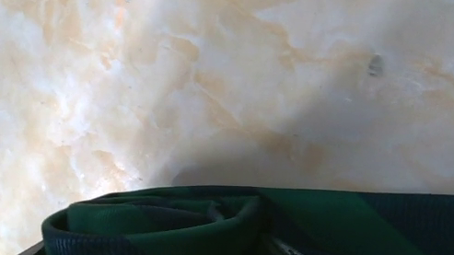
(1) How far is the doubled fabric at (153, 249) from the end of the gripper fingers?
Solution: 2.1 in in a straight line.
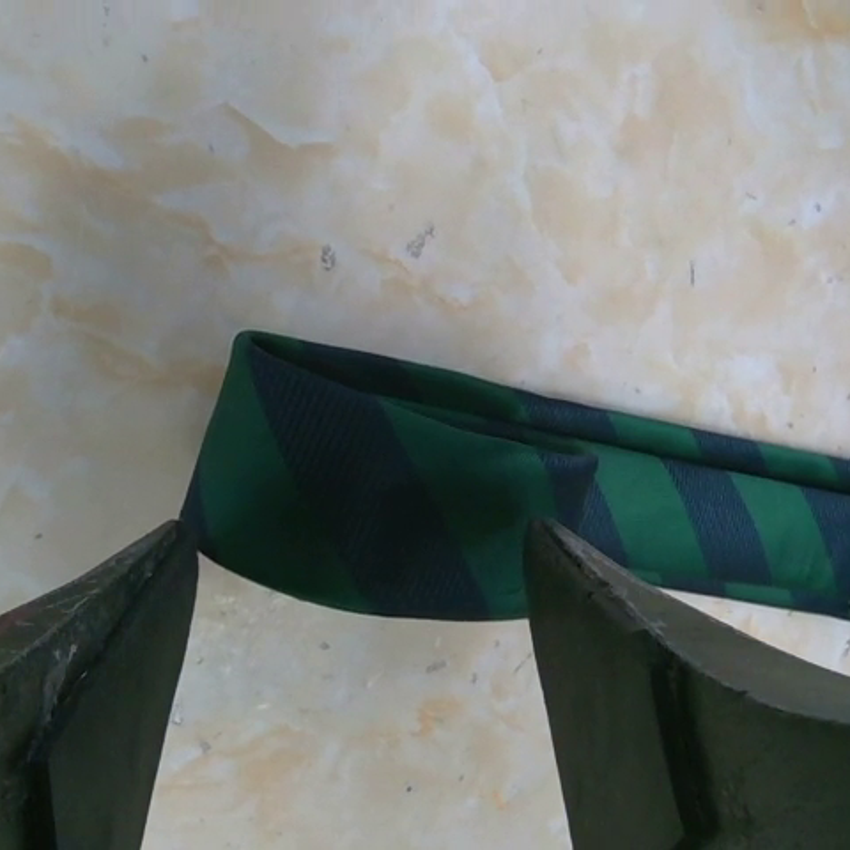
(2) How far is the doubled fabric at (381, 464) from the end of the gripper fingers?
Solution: 0.6 in in a straight line.
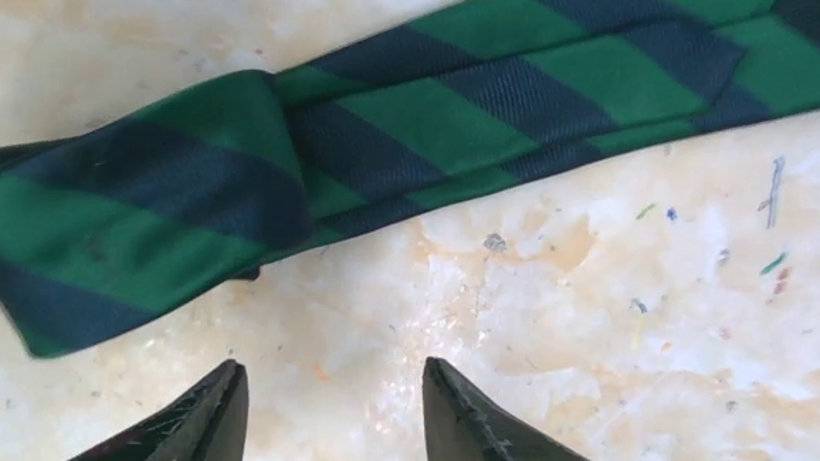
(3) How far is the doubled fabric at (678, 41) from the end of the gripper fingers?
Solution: 6.0 in in a straight line.
